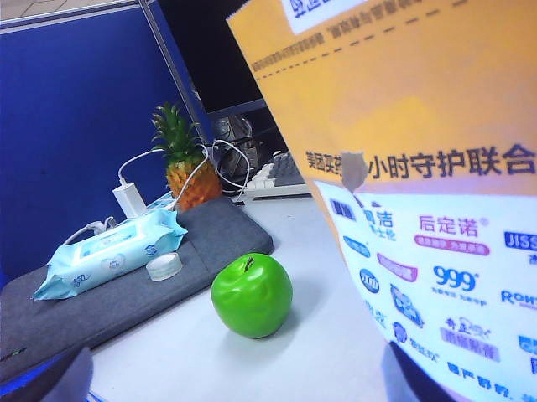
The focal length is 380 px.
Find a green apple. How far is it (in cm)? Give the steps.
Position in the image: (252, 289)
Opposite edges: (231, 262), (276, 329)
Span in the image = √((276 - 231)² + (329 - 262)²) = 81 px
Physical span ≈ 8.1 cm
Depth = focal length × physical span / span in the image = 380 × 8.1 / 81 = 38.0 cm
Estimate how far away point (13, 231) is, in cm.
69.5
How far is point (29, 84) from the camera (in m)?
0.702
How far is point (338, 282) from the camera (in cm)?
42.5
